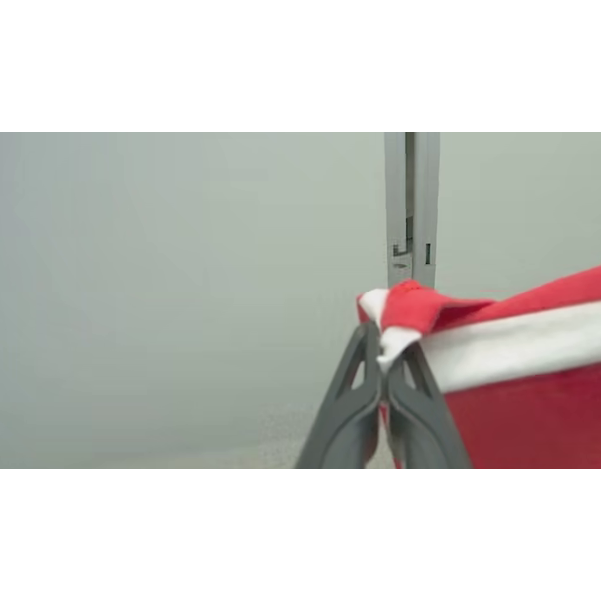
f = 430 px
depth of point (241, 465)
About 424 millimeters.
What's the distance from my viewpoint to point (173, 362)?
About 666 millimeters.
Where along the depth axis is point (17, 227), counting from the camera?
About 602 millimeters.
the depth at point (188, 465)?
About 435 millimeters.
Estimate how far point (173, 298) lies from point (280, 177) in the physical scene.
About 231 millimeters.
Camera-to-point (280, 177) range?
About 602 millimeters.
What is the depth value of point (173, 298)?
About 640 millimeters.
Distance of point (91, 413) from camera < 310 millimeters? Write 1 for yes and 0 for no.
0
